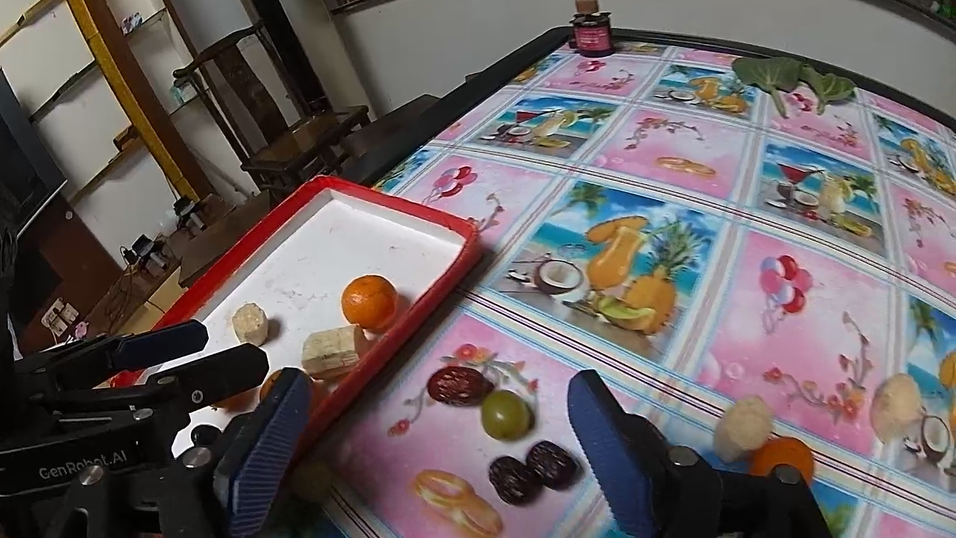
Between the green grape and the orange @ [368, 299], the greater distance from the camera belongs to the orange.
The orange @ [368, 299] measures 1.4in across.
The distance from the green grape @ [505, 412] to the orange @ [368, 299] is 4.4in.
